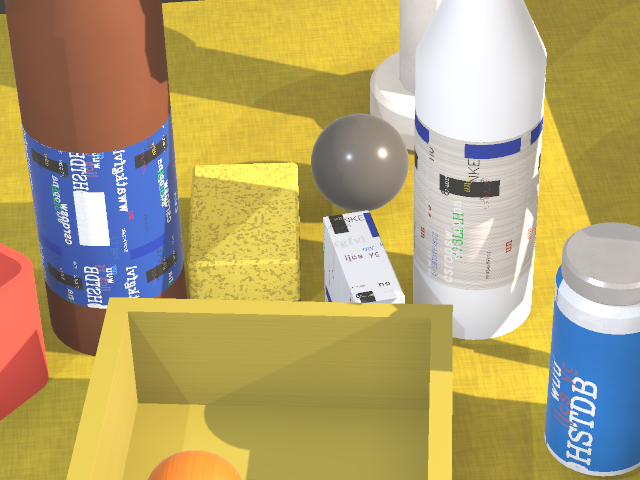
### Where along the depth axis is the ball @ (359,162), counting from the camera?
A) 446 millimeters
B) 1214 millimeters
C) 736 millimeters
B

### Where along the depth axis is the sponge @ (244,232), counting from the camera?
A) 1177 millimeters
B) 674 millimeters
A

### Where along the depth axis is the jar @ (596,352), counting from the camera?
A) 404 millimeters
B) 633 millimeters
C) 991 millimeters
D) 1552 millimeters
C

